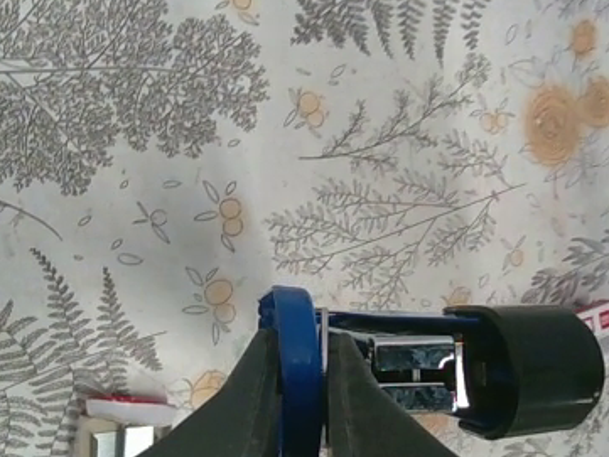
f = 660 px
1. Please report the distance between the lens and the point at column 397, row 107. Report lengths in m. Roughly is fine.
0.32
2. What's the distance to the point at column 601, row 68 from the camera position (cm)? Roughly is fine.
38
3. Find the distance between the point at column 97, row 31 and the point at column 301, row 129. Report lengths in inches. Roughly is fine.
4
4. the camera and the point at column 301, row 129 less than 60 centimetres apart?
Yes
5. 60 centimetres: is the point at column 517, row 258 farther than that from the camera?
No
